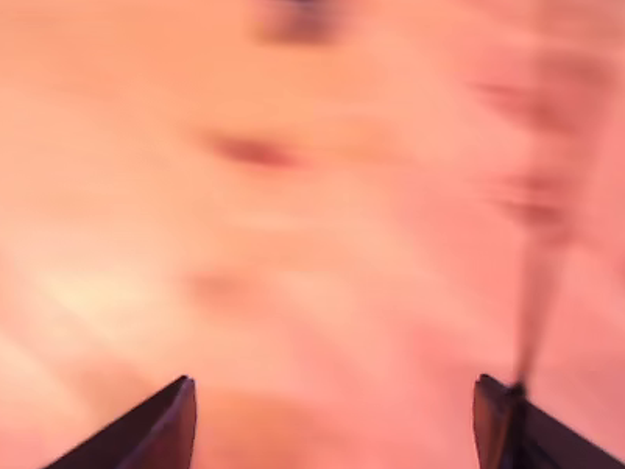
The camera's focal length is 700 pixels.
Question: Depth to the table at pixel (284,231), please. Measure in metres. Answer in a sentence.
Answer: The camera sees the table at pixel (284,231) at a depth of 0.328 m.

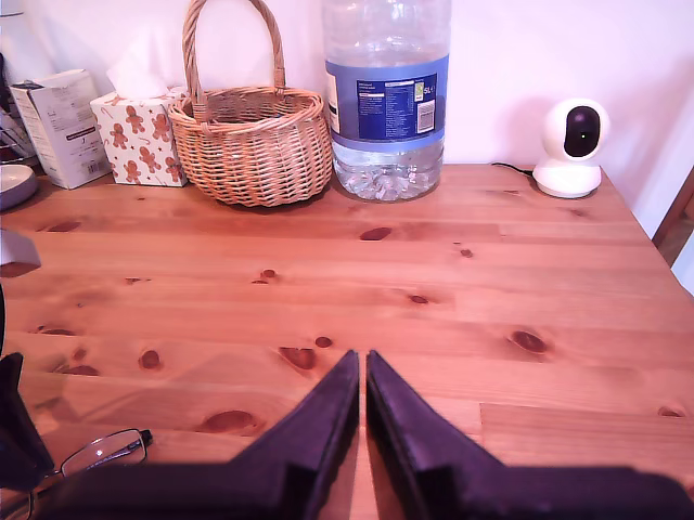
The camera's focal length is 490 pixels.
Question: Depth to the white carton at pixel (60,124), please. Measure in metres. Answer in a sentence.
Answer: The camera sees the white carton at pixel (60,124) at a depth of 0.713 m.

